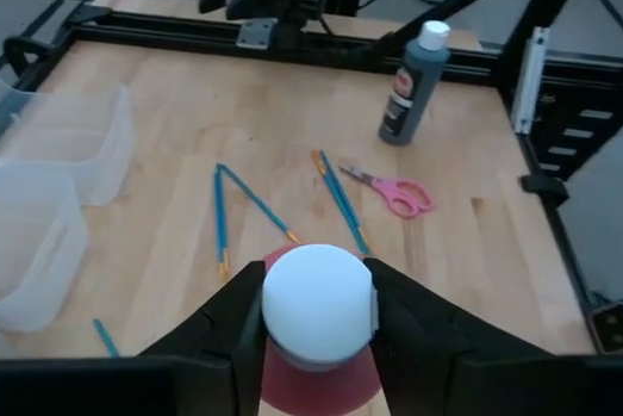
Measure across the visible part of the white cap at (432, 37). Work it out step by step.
True size ~ 3.3 cm
Edge pixels: (429, 49), (438, 20)
Size in pixels = sqrt((438 - 429)**2 + (49 - 20)**2) = 30 px
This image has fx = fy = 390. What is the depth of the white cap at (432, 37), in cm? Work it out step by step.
Depth = focal length * true size / size in pixels = 390 * 3.3 / 30 = 42.9 cm
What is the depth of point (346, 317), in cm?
8.4
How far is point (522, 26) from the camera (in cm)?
56.7
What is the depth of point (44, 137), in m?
0.52
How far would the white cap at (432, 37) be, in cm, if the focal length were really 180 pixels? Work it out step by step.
Depth = focal length * true size / size in pixels = 180 * 3.3 / 30 = 19.8 cm
